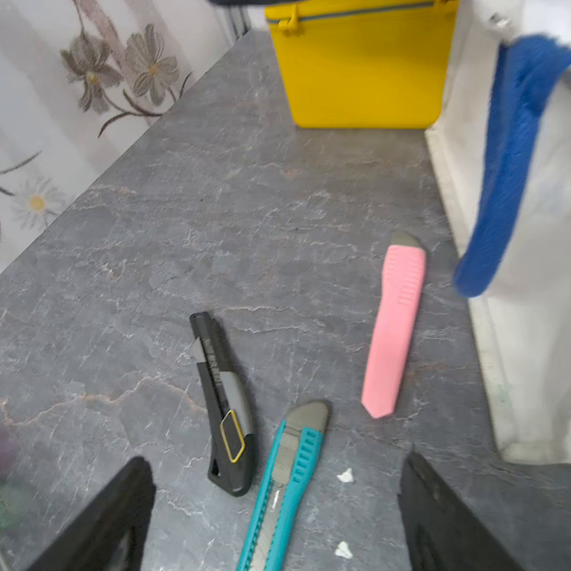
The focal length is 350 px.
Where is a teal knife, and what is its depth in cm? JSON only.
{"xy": [294, 453], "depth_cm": 25.8}
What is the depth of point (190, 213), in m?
0.45
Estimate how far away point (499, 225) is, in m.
0.15
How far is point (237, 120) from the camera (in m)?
0.53
